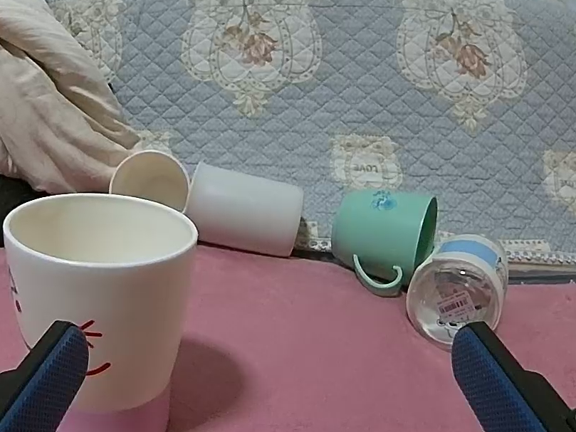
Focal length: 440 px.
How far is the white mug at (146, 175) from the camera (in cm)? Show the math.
Physical span ~ 7.6 cm
Endpoints: (116, 168), (189, 186)
Apparent span = sqrt((189 - 116)**2 + (186 - 168)**2) = 75 px
Depth = focal length * physical span / apparent span = 440 * 7.6 / 75 = 44.6 cm
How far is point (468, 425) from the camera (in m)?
0.22
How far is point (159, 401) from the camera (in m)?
0.17
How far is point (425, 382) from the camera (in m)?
0.27
